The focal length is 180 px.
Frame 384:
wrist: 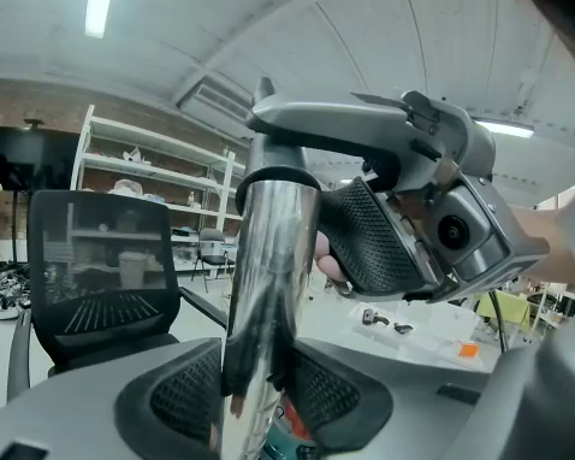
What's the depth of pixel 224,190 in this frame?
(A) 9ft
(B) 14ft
A
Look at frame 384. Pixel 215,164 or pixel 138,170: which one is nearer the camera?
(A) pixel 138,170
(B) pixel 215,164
A
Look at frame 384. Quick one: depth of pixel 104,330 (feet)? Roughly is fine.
1ft
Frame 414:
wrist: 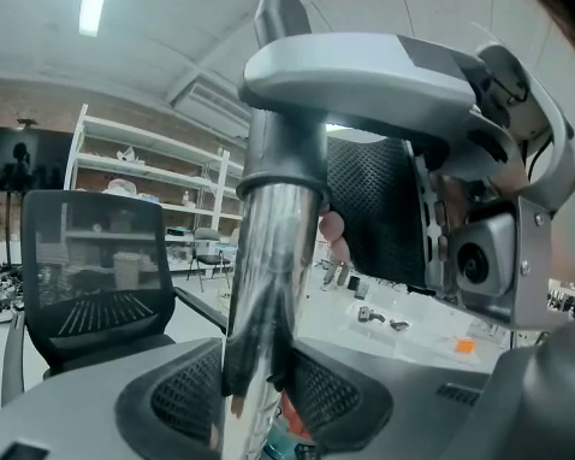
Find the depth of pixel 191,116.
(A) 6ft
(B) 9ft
B
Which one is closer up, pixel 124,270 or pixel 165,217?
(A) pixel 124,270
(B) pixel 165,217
A
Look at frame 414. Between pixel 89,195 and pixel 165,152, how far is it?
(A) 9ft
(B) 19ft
A
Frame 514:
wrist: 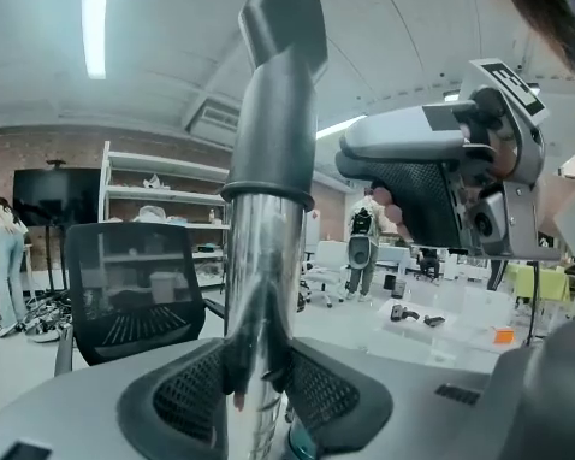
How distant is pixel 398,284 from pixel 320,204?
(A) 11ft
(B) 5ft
A
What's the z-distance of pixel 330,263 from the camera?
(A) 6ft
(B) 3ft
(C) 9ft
C
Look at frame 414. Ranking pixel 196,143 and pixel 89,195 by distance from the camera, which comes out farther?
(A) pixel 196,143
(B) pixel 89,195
A
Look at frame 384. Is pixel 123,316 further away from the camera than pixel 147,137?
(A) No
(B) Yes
A
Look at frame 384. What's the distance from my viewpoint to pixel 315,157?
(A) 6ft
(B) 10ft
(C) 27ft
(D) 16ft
D
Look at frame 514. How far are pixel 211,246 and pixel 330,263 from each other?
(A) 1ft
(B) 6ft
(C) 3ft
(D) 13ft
B
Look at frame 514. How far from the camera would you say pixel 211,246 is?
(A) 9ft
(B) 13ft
A
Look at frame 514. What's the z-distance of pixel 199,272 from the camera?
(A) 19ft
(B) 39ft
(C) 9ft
C
